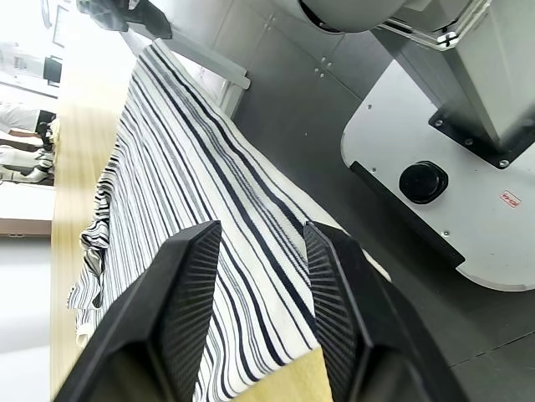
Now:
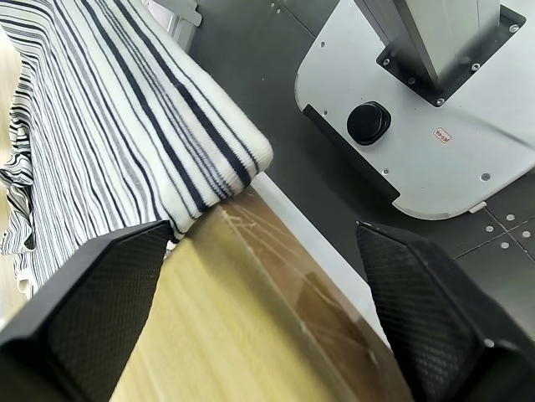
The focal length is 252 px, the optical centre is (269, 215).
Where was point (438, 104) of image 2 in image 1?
[501, 166]
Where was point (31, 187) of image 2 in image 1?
[106, 250]
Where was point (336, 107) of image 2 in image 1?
[386, 165]
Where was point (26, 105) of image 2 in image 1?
[111, 179]
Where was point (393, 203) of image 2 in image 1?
[457, 268]
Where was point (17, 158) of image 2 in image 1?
[97, 224]
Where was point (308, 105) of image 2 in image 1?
[355, 162]
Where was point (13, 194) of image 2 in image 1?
[90, 256]
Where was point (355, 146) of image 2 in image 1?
[409, 204]
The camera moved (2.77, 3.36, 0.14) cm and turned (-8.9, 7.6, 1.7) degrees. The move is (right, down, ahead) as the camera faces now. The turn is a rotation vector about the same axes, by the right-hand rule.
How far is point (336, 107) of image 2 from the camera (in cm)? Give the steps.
Same point in image 1: (386, 165)
Lens distortion: small
Without the rotation = (386, 165) rotated by (8.9, -7.6, -1.7) degrees = (350, 123)
Disparity in y = 123 - 107 = 16 px
Pixels from centre = 123 - 215 = -92 px
Depth = (focal length * move down - pixels from centre * move ahead) / disparity = (252 * 3.36 - (-92) * 0.14) / 16 = (846.72 - (-12.88)) / 16 = 859.6 / 16 = 53.7 cm
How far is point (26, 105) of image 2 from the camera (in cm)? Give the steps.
Same point in image 1: (111, 179)
Lens distortion: small
Without the rotation = (111, 179) rotated by (8.9, -7.6, -1.7) degrees = (51, 138)
Disparity in y = 138 - 105 = 33 px
Pixels from centre = 138 - 215 = -77 px
Depth = (focal length * move down - pixels from centre * move ahead) / disparity = (252 * 3.36 - (-77) * 0.14) / 33 = (846.72 - (-10.78)) / 33 = 857.5 / 33 = 26.0 cm
